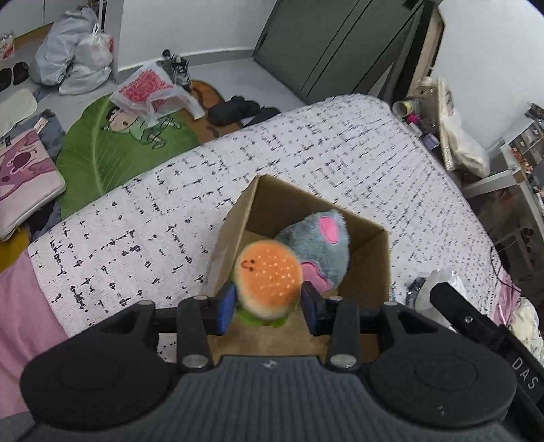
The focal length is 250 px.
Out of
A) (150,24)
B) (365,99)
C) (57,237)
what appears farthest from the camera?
(150,24)

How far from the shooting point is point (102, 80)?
2.664 feet

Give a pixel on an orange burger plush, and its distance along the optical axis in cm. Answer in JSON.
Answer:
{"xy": [269, 280], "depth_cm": 14.0}

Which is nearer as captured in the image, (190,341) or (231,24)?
(190,341)

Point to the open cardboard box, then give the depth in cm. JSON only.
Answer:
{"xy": [237, 218], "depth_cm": 21.5}

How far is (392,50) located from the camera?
86.9 centimetres

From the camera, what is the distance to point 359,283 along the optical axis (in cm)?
26.5

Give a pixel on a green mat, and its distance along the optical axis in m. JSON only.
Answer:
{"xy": [112, 149], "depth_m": 0.747}

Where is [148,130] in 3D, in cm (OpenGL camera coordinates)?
(-45.9, 36.5, -82.9)

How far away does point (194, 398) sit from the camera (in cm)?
4.6

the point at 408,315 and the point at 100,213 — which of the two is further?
the point at 100,213

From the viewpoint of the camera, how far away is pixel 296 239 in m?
0.223

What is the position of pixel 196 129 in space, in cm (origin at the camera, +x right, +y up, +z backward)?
(-28.7, 38.2, -91.5)

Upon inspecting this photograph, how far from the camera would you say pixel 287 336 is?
254 millimetres

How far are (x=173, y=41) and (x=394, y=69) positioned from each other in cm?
100.3

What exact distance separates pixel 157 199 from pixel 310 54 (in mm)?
1339

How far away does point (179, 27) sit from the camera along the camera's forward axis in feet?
2.830

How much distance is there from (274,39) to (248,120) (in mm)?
711

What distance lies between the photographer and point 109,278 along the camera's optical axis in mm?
207

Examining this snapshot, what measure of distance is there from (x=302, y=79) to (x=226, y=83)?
0.442m
